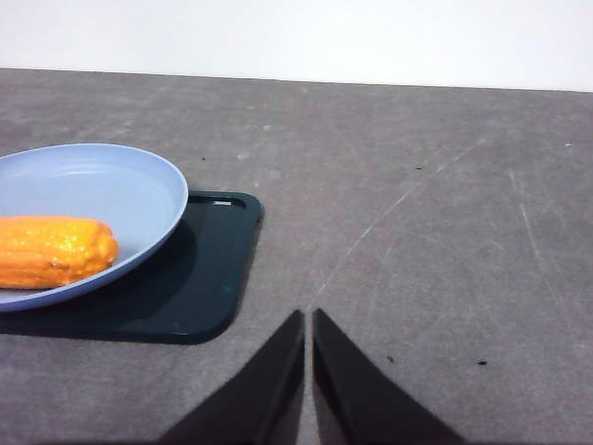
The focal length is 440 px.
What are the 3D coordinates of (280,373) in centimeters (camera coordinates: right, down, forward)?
(-0.3, 2.9, 8.6)

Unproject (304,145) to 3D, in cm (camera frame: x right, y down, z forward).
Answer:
(1.0, -8.9, 50.6)

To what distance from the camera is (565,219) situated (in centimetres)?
38.6

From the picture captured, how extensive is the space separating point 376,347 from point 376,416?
202mm

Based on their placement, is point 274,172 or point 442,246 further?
point 274,172

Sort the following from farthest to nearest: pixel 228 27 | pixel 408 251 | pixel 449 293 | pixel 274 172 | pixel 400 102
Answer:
pixel 228 27 > pixel 400 102 > pixel 274 172 > pixel 408 251 > pixel 449 293

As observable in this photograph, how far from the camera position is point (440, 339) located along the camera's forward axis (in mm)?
271

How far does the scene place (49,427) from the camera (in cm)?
22.0

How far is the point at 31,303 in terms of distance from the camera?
0.835 feet

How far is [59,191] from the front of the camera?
387 mm

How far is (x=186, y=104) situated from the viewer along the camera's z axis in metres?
0.60

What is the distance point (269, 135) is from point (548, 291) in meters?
0.34

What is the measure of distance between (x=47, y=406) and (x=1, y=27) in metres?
0.70

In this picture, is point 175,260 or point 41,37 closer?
point 175,260

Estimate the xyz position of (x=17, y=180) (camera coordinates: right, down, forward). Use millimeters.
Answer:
(-242, -37, 388)

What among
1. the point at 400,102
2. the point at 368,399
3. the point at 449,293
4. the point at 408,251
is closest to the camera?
the point at 368,399

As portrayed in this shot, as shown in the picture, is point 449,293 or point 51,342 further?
point 449,293

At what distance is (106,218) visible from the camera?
0.36m

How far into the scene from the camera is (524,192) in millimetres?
424

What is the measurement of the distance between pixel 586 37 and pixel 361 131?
1.332ft

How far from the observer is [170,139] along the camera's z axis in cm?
51.0

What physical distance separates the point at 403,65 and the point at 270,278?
513 millimetres

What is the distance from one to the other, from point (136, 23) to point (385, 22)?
0.38 meters
